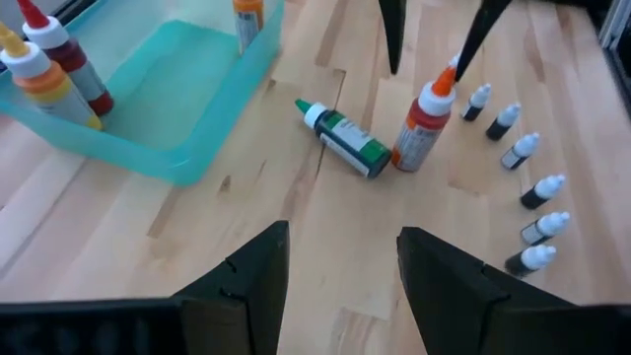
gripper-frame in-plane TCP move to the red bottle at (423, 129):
8.0cm right; 0.3cm up.
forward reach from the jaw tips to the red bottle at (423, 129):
17.8cm.
